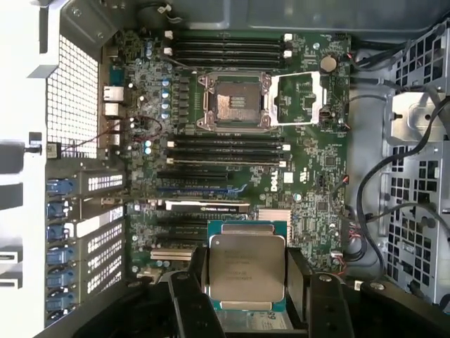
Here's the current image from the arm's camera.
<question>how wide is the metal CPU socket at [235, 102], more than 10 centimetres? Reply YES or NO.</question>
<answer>NO</answer>
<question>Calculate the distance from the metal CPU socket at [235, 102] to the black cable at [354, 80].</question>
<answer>16.4 centimetres</answer>
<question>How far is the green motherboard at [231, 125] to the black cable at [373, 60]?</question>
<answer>21.0 centimetres</answer>
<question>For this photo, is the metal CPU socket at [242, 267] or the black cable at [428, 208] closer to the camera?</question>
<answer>the metal CPU socket</answer>
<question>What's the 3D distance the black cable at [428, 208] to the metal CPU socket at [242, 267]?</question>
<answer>24.2 centimetres</answer>
